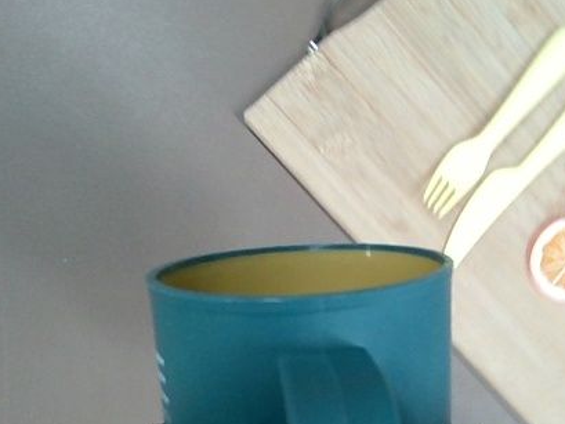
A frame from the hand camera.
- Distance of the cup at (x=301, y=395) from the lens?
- It's about 9.9 cm away.
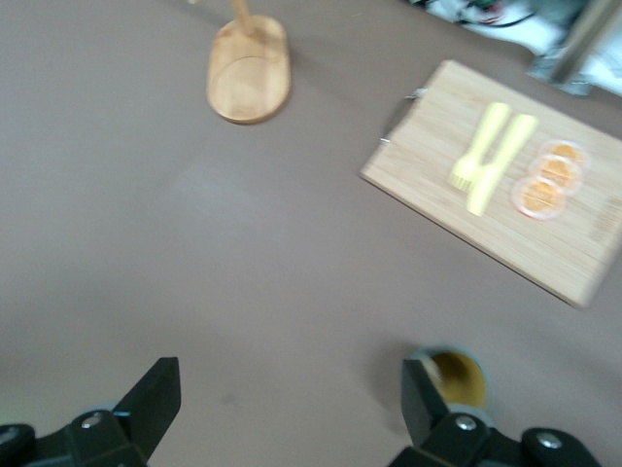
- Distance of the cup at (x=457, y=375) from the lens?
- It's about 46.0 cm away.
